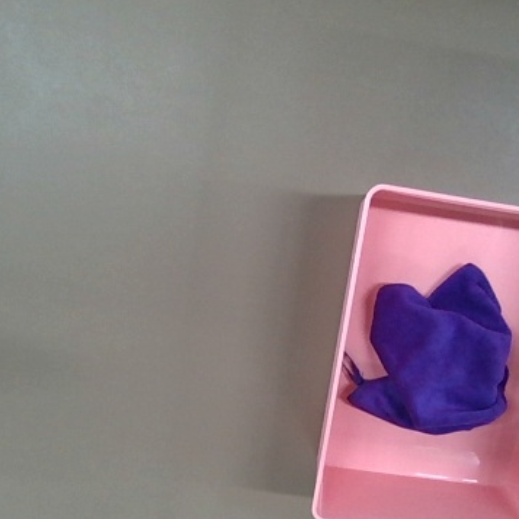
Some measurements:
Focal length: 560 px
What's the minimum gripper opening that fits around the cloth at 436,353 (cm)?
around 13.9 centimeters
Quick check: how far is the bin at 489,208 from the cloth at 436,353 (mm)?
around 147 millimeters
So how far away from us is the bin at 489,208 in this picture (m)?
around 0.500 meters
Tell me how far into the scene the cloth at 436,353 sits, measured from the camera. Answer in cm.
around 55.8 centimeters
